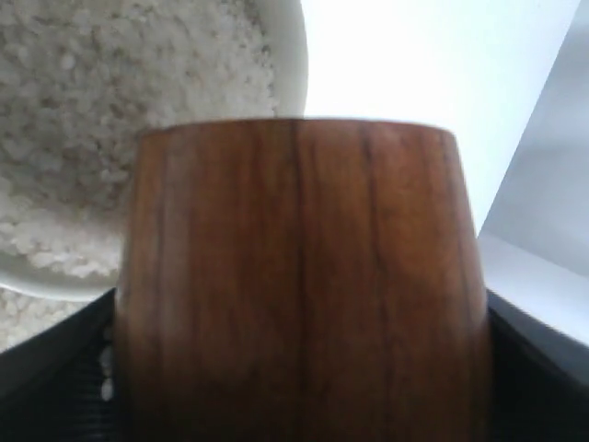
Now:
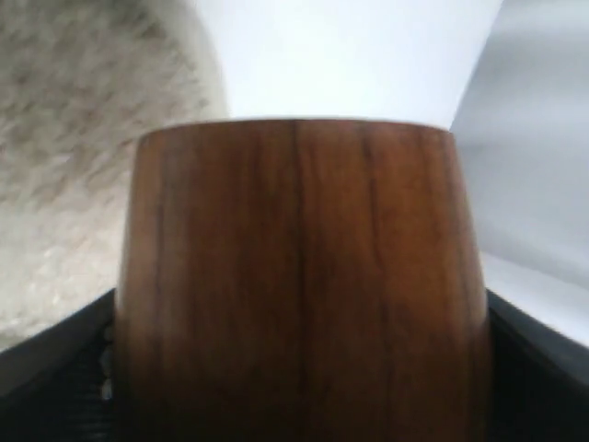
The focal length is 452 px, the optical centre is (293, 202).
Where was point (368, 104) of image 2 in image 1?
[457, 79]
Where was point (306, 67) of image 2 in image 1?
[398, 24]
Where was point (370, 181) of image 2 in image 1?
moved
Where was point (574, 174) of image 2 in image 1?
out of view
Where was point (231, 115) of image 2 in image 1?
[314, 66]
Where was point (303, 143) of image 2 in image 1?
moved
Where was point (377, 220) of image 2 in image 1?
moved
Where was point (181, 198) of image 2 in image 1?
moved
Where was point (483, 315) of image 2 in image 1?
on the gripper
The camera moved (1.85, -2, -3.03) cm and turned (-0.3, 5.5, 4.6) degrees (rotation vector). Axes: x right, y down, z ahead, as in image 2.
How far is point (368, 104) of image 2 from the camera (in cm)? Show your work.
In image 1: (457, 79)
Lens distortion: small
Without the rotation = (457, 79) rotated by (0.3, -5.5, -4.6) degrees = (400, 69)
Disparity in y = 69 - 104 = -35 px
Pixels from centre = 69 - 202 = -133 px
Depth = (focal length · move down - pixels from centre · move ahead) / disparity = (452 · (-2) - (-133) · (-3.03)) / (-35) = (-904 - 402.99) / (-35) = -1306.99 / (-35) = 37.3 cm
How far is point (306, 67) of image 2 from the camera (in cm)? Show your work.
In image 1: (398, 24)
Lens distortion: small
Without the rotation = (398, 24) rotated by (0.3, -5.5, -4.6) degrees = (339, 18)
Disparity in y = 18 - 67 = -49 px
Pixels from centre = 18 - 202 = -184 px
Depth = (focal length · move down - pixels from centre · move ahead) / disparity = (452 · (-2) - (-184) · (-3.03)) / (-49) = (-904 - 557.52) / (-49) = -1461.52 / (-49) = 29.8 cm
